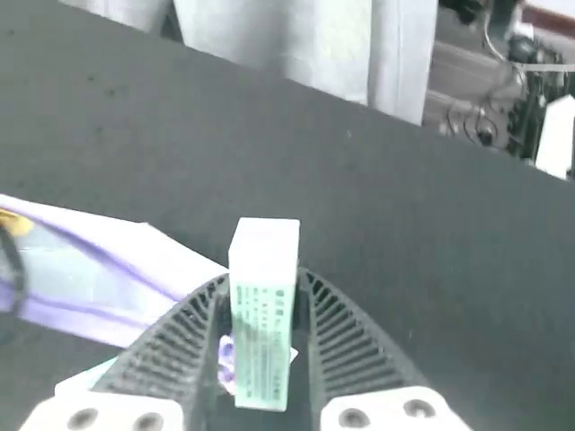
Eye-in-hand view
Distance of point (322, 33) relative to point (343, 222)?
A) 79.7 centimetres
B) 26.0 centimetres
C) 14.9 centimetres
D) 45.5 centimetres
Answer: B
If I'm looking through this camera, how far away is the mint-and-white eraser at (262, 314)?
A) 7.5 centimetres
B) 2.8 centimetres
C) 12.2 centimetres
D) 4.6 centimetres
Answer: C
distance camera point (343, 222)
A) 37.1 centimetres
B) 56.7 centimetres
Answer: A
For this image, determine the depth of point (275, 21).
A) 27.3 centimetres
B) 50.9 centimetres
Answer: B
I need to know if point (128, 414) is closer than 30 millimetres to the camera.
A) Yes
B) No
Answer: B
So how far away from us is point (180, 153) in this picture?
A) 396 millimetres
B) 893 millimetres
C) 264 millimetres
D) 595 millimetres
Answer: A
